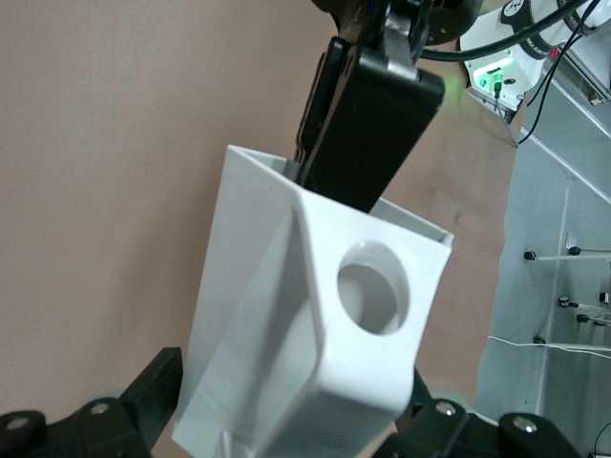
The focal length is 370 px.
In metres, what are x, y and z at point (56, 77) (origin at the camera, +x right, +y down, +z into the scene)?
(-0.292, -0.180, 0.426)

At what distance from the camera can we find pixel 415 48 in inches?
6.59

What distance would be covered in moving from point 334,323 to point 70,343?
0.45 meters

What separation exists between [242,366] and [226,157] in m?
0.07

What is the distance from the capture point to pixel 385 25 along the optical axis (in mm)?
156

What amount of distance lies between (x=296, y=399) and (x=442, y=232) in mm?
104

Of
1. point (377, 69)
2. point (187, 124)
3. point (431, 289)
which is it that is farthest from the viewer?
point (187, 124)

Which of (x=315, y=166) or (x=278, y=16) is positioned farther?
(x=278, y=16)

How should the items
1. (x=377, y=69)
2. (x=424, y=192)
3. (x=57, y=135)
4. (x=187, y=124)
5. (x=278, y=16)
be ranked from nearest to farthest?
(x=377, y=69), (x=57, y=135), (x=187, y=124), (x=278, y=16), (x=424, y=192)

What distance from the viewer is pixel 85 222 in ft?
1.42

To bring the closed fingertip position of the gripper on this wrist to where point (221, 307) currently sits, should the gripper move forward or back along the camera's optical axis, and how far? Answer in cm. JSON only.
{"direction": "back", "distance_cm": 4.7}

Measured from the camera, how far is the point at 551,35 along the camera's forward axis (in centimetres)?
63.5

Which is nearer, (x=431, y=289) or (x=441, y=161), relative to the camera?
(x=431, y=289)

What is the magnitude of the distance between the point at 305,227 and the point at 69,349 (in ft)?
1.47

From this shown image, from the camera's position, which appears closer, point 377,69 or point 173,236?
point 377,69

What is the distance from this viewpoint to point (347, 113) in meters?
0.14

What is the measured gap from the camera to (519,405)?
1926 mm

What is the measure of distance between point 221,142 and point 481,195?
1.835 ft

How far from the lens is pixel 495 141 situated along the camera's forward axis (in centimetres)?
81.7

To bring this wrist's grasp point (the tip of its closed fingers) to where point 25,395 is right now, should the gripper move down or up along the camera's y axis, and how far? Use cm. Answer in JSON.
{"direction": "down", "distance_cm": 11.3}

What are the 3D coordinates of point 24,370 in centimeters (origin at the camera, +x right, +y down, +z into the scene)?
(-30.8, 14.9, 39.7)

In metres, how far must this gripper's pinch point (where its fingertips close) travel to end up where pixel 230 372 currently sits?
0.05

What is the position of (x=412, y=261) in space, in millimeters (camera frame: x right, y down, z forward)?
(26, 7, 93)

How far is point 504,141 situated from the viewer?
0.83m

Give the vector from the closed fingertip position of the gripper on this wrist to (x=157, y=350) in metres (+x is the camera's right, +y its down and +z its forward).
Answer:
(-0.180, 0.085, 0.297)

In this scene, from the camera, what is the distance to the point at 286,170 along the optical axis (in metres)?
0.17

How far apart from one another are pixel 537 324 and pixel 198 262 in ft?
7.08
